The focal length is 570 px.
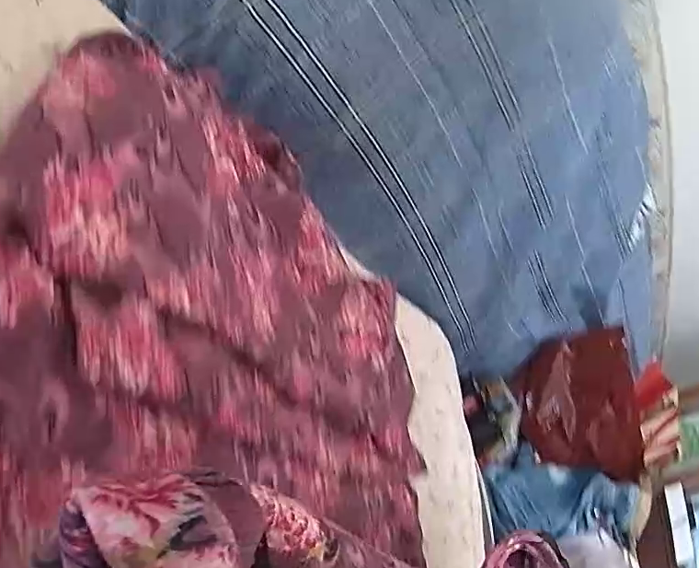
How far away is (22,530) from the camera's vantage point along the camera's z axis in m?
0.144

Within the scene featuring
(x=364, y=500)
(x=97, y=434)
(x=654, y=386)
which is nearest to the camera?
(x=97, y=434)

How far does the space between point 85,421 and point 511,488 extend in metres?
0.768

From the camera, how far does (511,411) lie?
841 millimetres

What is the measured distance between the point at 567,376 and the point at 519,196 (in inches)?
14.53

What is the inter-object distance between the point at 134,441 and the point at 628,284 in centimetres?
86.5

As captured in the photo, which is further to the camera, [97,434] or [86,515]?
[97,434]

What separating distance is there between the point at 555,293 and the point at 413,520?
1.510 feet

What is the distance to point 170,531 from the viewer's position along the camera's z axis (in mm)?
83

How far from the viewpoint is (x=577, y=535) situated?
0.820 m

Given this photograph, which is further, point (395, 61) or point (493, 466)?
point (493, 466)

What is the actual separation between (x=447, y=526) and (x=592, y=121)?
1.526ft

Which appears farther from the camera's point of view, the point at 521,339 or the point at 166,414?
the point at 521,339

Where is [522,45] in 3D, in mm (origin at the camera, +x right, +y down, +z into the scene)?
(168, -226, 483)

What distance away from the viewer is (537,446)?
33.30 inches

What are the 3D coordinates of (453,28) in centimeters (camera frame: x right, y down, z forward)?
(9.5, -21.6, 44.1)

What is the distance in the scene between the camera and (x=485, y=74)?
1.591ft

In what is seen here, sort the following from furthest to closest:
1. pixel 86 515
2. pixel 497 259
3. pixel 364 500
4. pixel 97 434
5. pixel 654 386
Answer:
pixel 654 386, pixel 497 259, pixel 364 500, pixel 97 434, pixel 86 515

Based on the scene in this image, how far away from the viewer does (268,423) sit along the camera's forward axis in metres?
0.291

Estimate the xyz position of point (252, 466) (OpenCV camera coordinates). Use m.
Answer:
(-0.047, 0.090, 0.267)

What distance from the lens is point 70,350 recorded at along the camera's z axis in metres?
0.186

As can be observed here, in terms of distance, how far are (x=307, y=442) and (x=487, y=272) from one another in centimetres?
41.6

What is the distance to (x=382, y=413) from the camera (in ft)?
1.356
